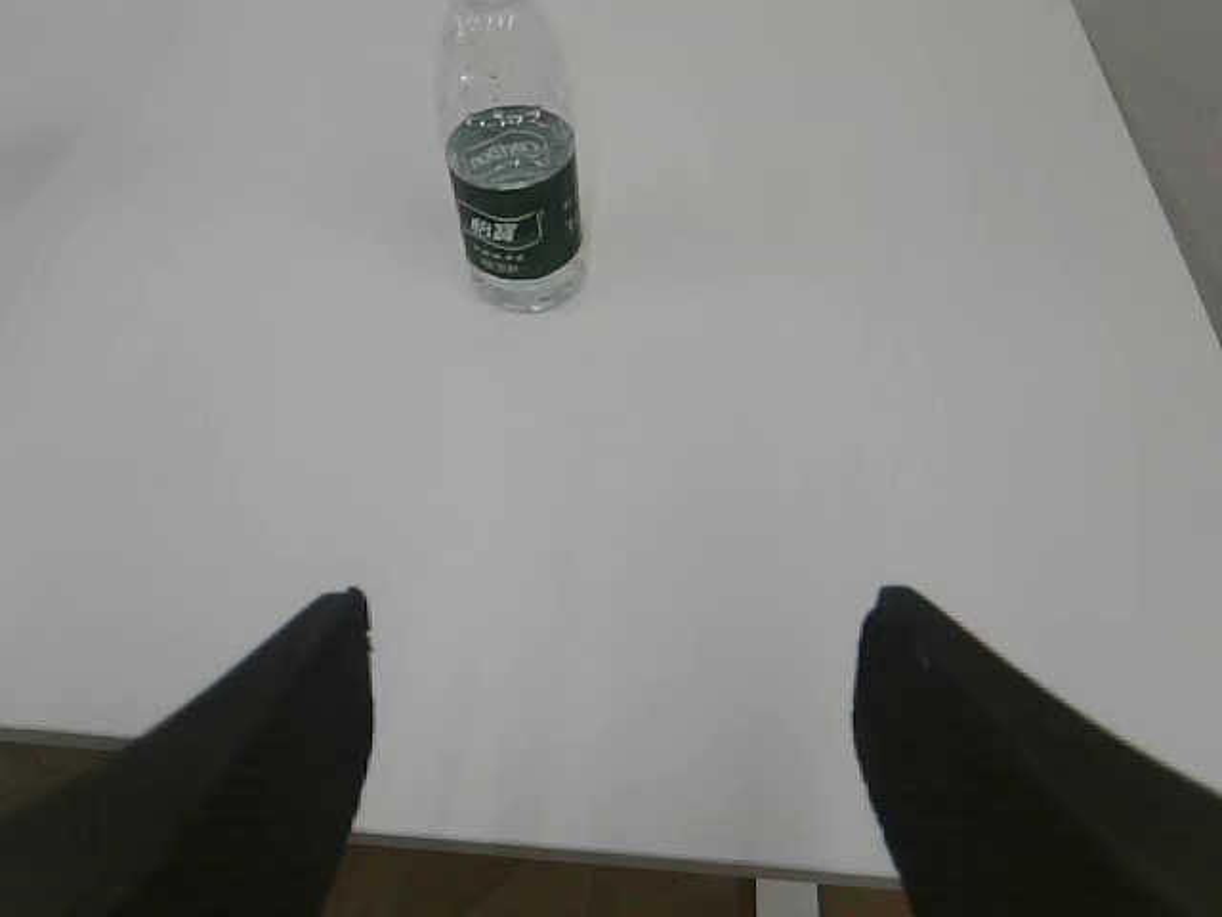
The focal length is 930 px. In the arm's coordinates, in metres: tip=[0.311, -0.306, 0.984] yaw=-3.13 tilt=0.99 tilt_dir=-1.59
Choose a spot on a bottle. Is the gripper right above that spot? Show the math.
Bottle: pixel (503, 86)
Going straight down, the gripper lands at: (559, 870)
Error right in the image ≈ -0.030 m
Error up in the image ≈ 0.279 m
Image right, in the arm's axes = (cos(yaw), sin(yaw)) = (cos(-3.13), sin(-3.13)) = (-1.000, -0.012)
Image up, in the arm's axes = (-sin(yaw), cos(yaw)) = (0.012, -1.000)
Move = error right * image right + error up * image up = -0.030 * (-1.000, -0.012) + 0.279 * (0.012, -1.000) = (0.033, -0.279) m
Target = tip + move = (0.311, -0.306) + (0.033, -0.279) = (0.344, -0.585) m
Length of the move = sqrt(0.033^2 + (-0.279)^2) = 0.281 m
Lined up (within 0.02 m)? 0.281 >= 0.02, so no
